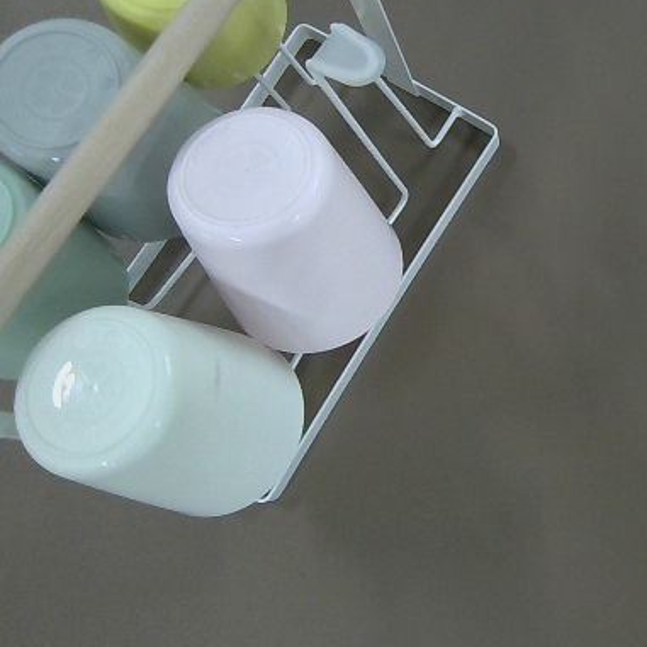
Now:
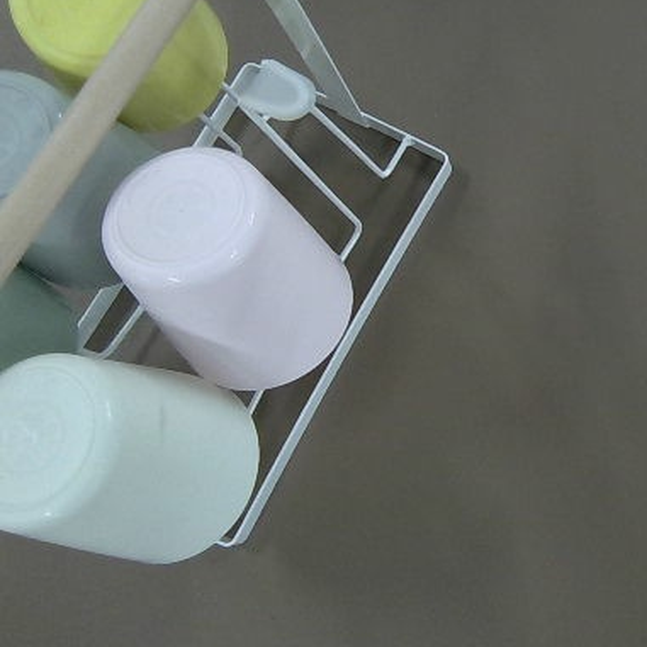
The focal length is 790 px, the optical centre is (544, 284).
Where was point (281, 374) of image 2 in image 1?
[331, 339]
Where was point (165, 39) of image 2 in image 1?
out of view
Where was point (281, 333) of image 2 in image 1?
[334, 298]
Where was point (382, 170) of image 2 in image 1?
[431, 140]
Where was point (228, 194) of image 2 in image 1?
[294, 157]
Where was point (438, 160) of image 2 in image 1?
[487, 133]
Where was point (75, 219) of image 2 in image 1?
[137, 173]
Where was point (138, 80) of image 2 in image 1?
[209, 37]
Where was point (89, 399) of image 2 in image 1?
[150, 353]
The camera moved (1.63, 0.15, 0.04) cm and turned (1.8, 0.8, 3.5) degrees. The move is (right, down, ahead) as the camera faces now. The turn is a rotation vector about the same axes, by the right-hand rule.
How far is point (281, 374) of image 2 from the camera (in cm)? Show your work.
Same point in image 1: (331, 339)
Lens distortion: small
Corrected for the turn = (331, 339) rotated by (-1.8, -0.8, -3.5) degrees = (323, 378)
Parallax in x = 323 - 281 = 42 px
Pixels from centre = 323 - 544 = -221 px
Depth = (focal length * move right - pixels from centre * move ahead) / parallax = (790 * 1.63 - (-221) * 0.04) / 42 = (1287.7 - (-8.84)) / 42 = 1296.54 / 42 = 30.9 cm
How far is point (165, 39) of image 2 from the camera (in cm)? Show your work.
Same point in image 1: out of view, so can't triangulate
Estimated depth ≈ 27.7 cm
